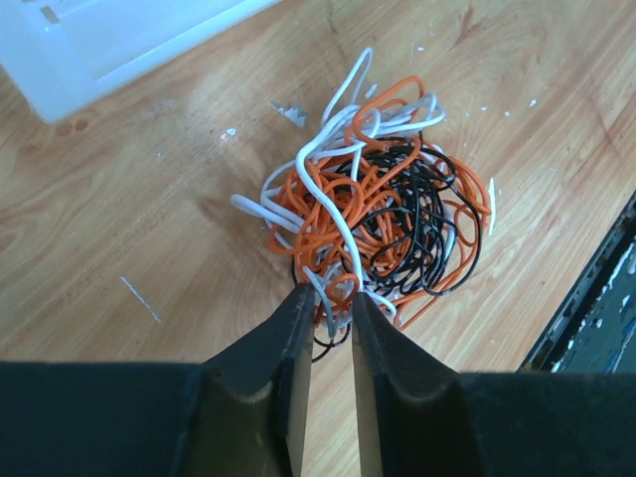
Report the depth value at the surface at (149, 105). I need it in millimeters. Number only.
151
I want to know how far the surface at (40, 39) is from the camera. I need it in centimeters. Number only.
10
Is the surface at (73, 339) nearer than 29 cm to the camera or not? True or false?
true
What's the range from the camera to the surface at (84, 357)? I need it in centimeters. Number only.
15
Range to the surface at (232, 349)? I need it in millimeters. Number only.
91
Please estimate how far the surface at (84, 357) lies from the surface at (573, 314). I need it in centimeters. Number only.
33
